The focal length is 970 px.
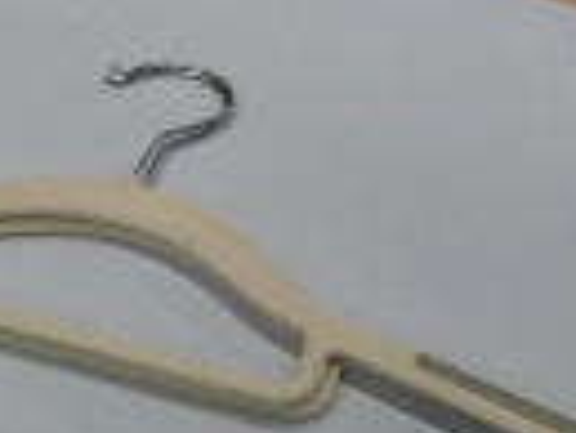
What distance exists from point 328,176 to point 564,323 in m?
0.092

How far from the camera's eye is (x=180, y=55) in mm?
394

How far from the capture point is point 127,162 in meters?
0.341

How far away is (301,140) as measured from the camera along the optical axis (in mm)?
356

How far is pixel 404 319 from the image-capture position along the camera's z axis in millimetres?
294

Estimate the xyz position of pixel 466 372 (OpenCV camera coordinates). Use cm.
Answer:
(4.8, 4.3, 27.9)

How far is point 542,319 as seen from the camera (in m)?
0.298

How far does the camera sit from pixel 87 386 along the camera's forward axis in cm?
26.5

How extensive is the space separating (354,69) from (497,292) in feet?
0.409

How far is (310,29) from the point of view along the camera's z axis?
1.358 feet

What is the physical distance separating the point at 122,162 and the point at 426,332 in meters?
0.122

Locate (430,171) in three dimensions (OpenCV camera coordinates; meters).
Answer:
(0.048, -0.016, 0.347)

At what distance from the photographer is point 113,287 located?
0.294 m

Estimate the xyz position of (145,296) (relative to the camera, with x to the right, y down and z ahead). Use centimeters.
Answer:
(-4.4, 2.4, 29.3)

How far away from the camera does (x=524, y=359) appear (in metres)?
0.286

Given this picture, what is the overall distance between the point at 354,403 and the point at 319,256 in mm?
57

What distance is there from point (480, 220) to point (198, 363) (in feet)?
0.368
